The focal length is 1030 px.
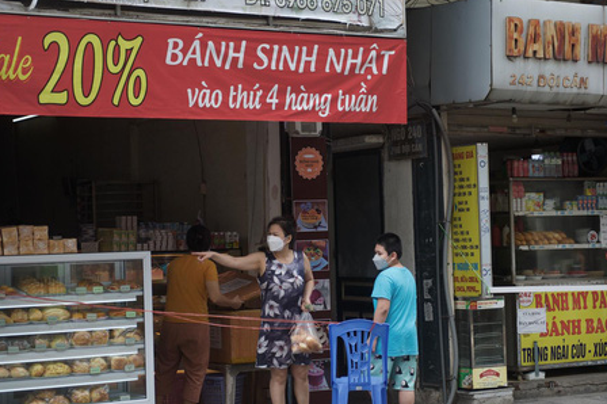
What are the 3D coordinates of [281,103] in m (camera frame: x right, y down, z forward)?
(-0.19, -0.82, 8.62)

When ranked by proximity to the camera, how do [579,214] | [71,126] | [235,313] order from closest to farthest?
[235,313], [579,214], [71,126]

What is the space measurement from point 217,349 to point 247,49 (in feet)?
10.0

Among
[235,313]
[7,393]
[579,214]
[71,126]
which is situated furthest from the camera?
[71,126]

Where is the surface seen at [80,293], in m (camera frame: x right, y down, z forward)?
(-1.86, 0.76, 8.64)

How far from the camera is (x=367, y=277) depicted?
11.5 m

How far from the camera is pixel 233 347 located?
974 cm

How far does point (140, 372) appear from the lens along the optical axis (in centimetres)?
881

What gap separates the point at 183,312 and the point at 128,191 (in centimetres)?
340

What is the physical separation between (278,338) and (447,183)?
2.68 metres

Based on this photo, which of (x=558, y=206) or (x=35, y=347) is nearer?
(x=35, y=347)

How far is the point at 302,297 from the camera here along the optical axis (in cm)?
906

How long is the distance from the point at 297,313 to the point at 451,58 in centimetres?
311

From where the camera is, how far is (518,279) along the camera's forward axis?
11458 mm

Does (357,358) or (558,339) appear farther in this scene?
(558,339)

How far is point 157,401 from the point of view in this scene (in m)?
9.80

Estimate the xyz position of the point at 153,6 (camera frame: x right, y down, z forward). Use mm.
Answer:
(-1168, -1527, 8112)

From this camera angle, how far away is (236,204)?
1074cm

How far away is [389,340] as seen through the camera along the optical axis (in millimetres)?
8688

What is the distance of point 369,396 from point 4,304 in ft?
15.4

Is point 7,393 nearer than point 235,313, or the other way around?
point 7,393

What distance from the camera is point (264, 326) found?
8963mm

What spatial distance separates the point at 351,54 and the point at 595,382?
5.09 meters
